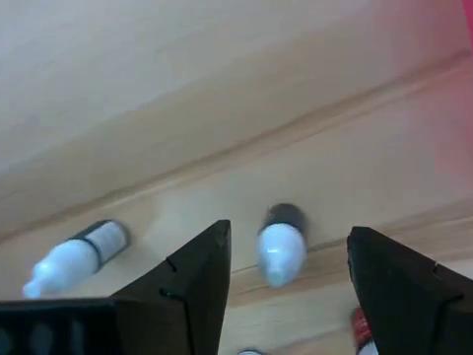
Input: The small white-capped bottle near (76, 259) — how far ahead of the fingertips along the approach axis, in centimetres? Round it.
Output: about 1 cm
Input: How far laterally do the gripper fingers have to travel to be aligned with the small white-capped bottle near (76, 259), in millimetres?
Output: 84 mm left
